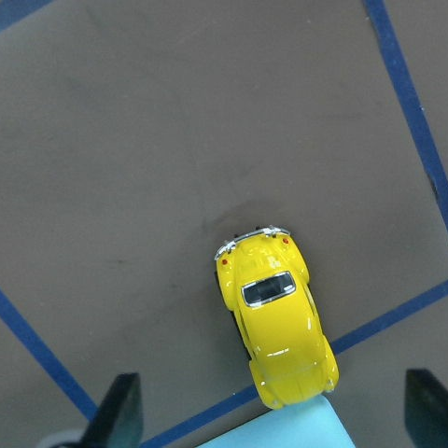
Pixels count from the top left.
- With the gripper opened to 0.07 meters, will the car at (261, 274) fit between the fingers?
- Yes
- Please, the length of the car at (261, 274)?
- About 0.098 meters
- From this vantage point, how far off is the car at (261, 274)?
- About 0.210 meters
